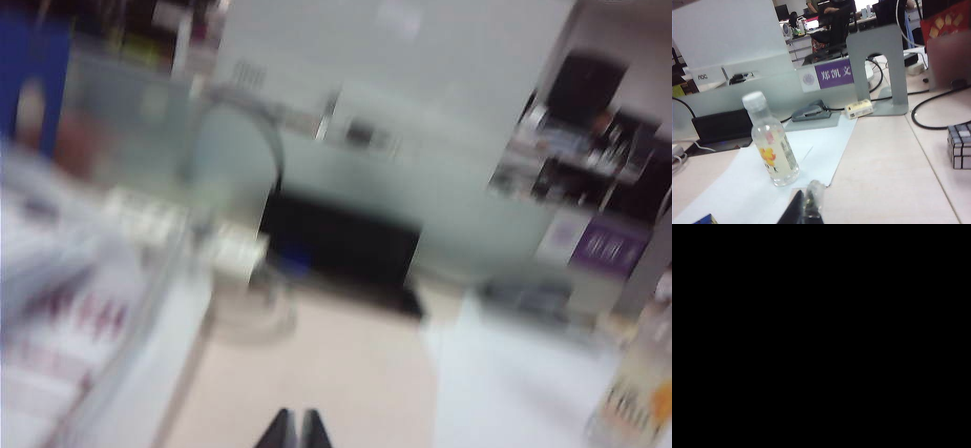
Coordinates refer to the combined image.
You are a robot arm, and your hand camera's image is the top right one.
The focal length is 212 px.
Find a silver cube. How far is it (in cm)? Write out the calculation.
Pixel: (961, 144)
Opposite edges: (958, 124), (958, 169)
Size in pixels = 169 - 124 = 45 px
Real size ≈ 8.3 cm
Depth = focal length * real size / size in pixels = 212 * 8.3 / 45 = 39.1 cm
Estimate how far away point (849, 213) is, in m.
0.362
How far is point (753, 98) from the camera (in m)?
0.395
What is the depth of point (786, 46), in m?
0.787
